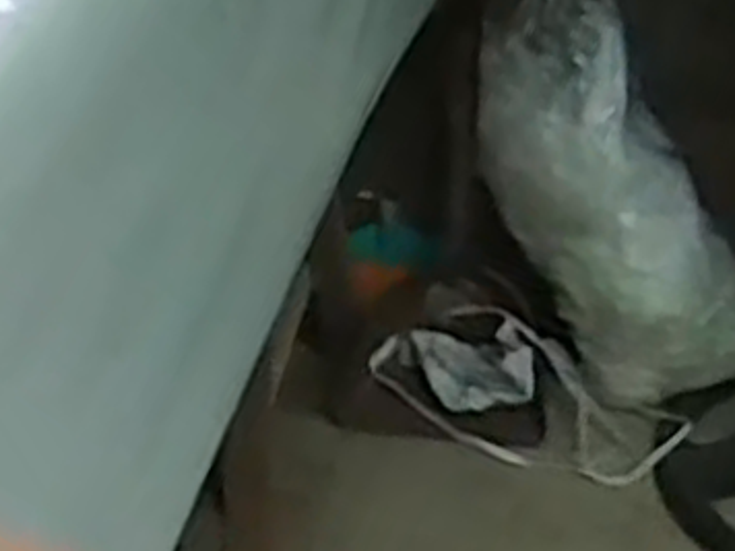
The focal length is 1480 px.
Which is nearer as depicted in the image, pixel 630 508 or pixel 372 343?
pixel 630 508

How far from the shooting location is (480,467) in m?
1.672

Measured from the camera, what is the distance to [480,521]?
1569mm

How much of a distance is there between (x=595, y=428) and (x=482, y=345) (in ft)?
0.605

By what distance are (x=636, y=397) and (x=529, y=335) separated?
0.148 meters

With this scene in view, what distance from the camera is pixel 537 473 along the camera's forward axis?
1635 mm

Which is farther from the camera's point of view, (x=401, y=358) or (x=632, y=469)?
(x=401, y=358)

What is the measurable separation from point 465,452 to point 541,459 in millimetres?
89

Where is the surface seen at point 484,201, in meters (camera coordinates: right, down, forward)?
(0.138, -0.088, 1.757)

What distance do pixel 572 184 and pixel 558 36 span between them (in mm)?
176

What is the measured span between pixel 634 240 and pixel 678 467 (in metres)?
0.264

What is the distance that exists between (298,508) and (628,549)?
35.5 cm

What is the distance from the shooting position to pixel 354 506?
1.591 meters

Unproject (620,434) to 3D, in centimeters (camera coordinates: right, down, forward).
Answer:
(30.3, 19.0, 175.2)

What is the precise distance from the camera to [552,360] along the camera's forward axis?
5.687 ft

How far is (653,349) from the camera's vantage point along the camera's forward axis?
5.556ft

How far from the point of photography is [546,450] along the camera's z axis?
1.687m

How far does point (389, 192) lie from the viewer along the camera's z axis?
178.3 cm

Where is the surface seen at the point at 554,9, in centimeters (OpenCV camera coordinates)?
(20.8, -29.6, 166.0)

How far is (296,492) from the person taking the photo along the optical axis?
1.601 m
